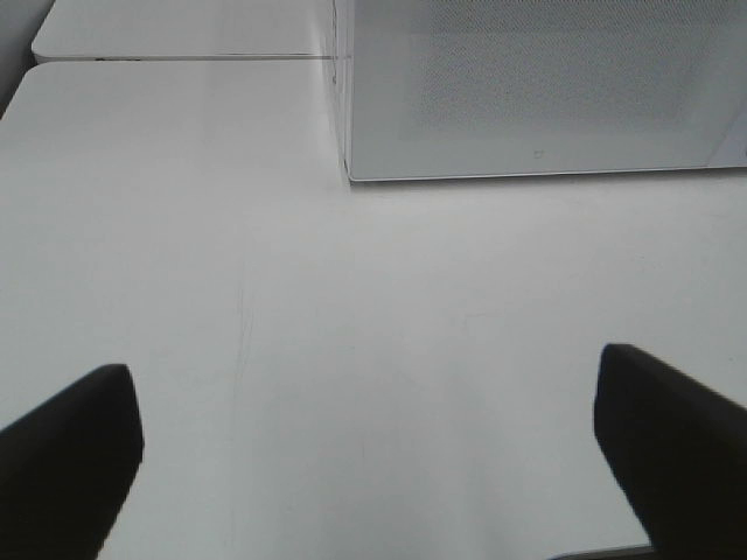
The microwave at (455, 88) lies ahead of the gripper tips, along the gripper axis, by 38.0 cm.
To reach the microwave at (455, 88), the hand has to go right.
